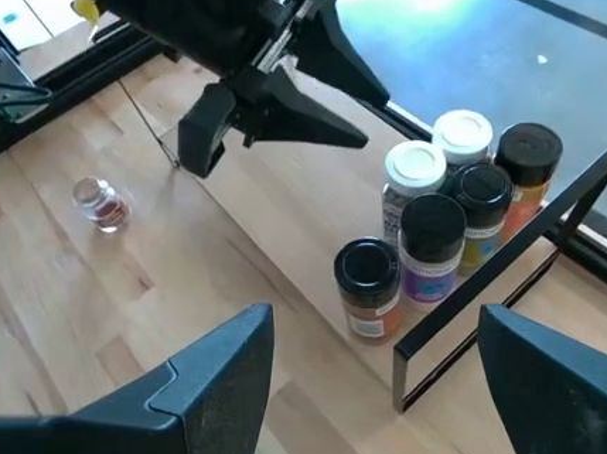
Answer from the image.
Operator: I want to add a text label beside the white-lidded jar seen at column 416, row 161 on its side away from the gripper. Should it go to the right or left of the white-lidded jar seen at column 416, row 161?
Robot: right
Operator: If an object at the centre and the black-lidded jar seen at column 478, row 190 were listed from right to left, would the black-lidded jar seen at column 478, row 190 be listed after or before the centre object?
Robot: before
